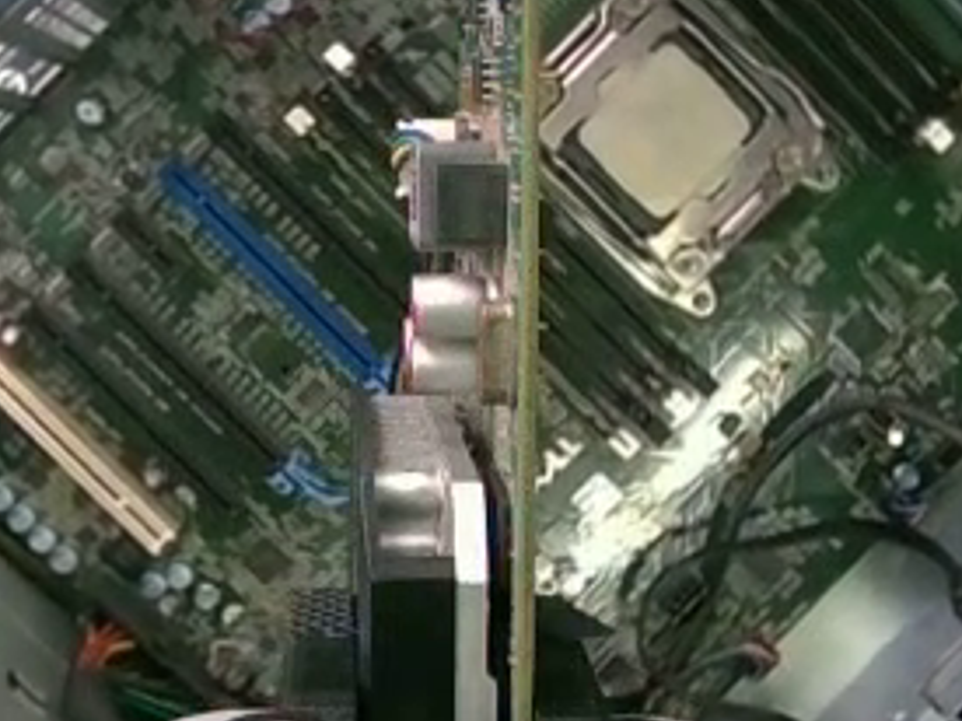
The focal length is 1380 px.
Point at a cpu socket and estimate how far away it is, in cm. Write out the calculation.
Pixel: (676, 138)
Edge pixels: (567, 36), (757, 221)
Apparent span = √((757 − 567)² + (221 − 36)²) = 265 px
True span ≈ 8.3 cm
Distance = focal length × true span ÷ apparent span = 1380 × 8.3 ÷ 265 = 43.2 cm
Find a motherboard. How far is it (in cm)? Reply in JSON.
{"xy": [141, 316], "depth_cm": 42.8}
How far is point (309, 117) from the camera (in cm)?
41.0
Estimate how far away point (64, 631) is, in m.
0.422
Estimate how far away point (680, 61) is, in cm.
42.7
